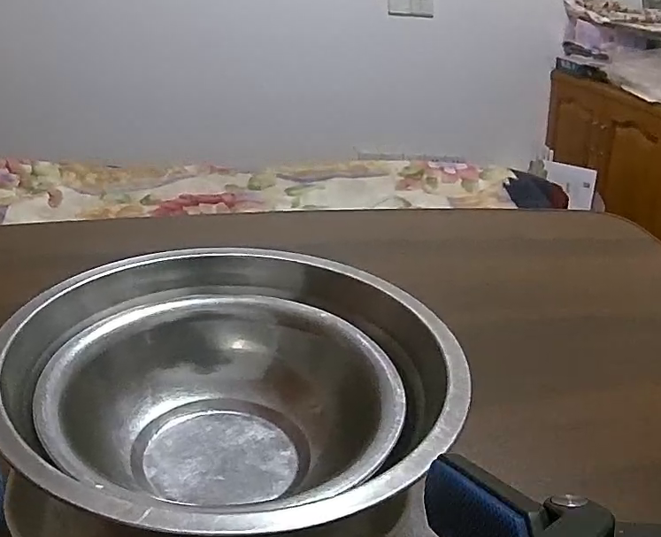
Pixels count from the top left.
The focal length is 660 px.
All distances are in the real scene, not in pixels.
Query: Please estimate how far point [11, 126] lies from point [646, 157].
Result: 2.16 m
Query: Please estimate how far point [111, 115] lies from point [602, 370].
Result: 2.15 m
Query: Please estimate how far point [496, 122] lies from point [173, 456].
Result: 2.42 m
Query: How far off is point [111, 115] from whoever took this picture?
Result: 2.22 m
Query: From where this photo was taken, how far away is point [496, 122]?
Result: 2.47 m
